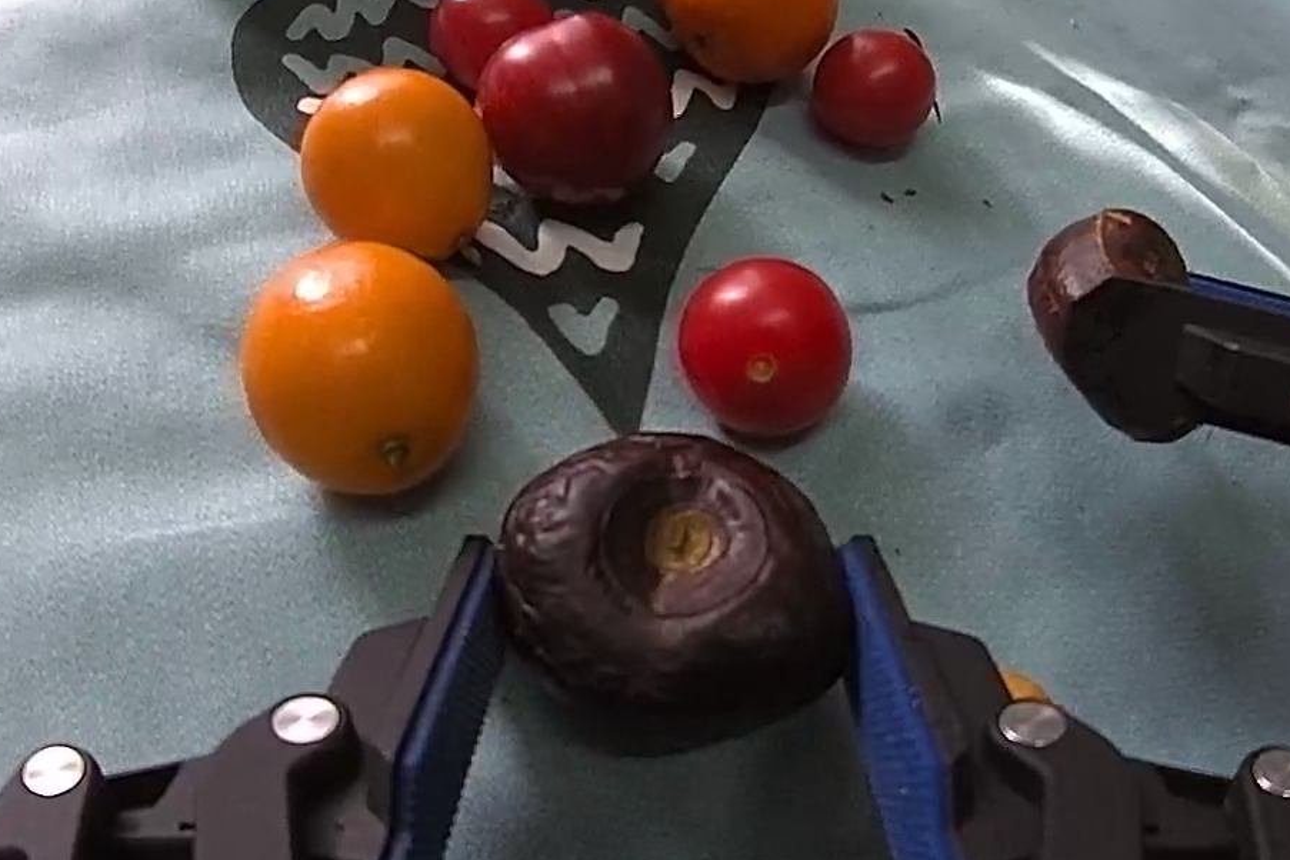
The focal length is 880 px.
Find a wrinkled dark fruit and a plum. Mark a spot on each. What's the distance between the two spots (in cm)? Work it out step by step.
Wrinkled dark fruit: at (669, 603), depth ≈ 10.4 cm
Plum: at (572, 105), depth ≈ 16.2 cm
Offset in the image plane ≈ 7.8 cm
Depth offset = 16.2 - 10.4 = 5.8 cm
Total distance = sqrt(offset in the image plane^2 + depth offset^2) = sqrt(7.8^2 + 5.8^2) = 9.7 cm
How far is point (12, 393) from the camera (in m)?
0.128
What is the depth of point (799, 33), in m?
0.202
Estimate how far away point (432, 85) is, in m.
0.155
